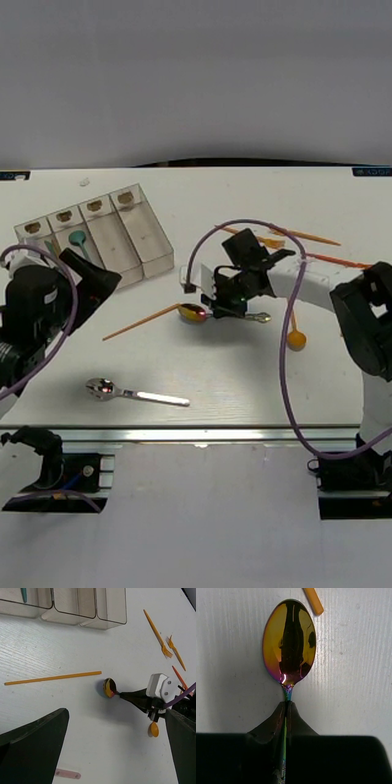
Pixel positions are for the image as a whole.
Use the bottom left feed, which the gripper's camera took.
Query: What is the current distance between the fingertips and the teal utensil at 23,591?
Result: Approx. 28 cm.
